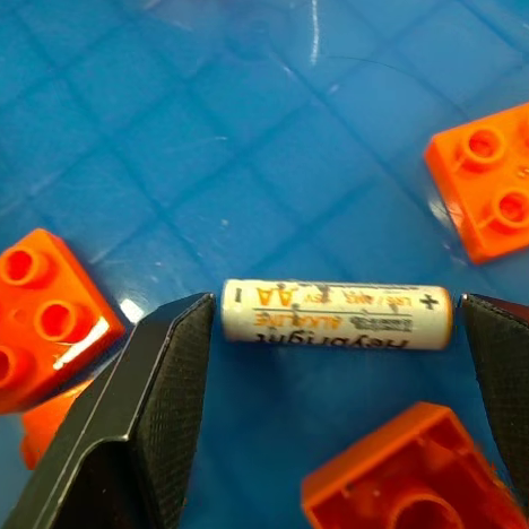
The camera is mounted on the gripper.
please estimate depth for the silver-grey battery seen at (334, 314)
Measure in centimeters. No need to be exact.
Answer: Roughly 10 centimeters.
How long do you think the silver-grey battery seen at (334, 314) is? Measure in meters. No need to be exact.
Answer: Roughly 0.05 meters.
